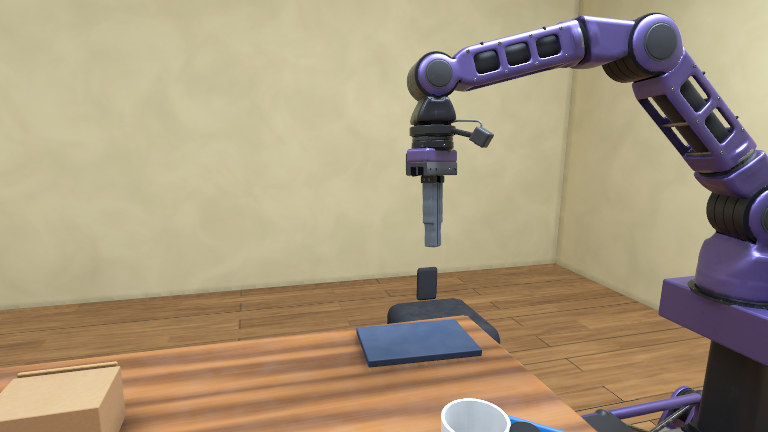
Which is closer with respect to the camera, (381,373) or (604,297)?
(381,373)

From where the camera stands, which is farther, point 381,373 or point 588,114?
point 588,114

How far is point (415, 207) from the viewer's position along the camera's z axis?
11.442ft

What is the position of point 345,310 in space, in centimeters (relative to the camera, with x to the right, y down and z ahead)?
(-24.7, 60.7, 290.0)

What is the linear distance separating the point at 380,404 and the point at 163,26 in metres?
2.87

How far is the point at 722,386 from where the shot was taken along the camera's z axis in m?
0.87

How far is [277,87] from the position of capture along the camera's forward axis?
9.959ft

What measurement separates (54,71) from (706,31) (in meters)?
3.79

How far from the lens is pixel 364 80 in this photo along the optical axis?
318.9 cm

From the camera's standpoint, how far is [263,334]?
255.6cm

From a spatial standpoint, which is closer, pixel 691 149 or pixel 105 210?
pixel 691 149

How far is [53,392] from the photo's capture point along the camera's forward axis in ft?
1.91

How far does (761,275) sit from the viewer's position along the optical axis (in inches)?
29.88

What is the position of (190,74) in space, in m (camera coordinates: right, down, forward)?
(-1.231, -0.900, 2.874)

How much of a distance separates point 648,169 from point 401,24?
194.2cm

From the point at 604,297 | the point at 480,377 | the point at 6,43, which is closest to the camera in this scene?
the point at 480,377

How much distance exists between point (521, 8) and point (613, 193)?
154.5 cm

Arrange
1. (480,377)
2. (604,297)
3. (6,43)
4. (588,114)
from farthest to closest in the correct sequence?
(588,114) → (604,297) → (6,43) → (480,377)

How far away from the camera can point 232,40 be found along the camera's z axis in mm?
2903

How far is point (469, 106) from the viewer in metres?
3.45

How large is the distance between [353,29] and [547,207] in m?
2.13

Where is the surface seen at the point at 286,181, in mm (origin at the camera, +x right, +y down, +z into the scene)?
(-685, -242, 3174)

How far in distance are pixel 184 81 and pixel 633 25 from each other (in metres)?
2.79
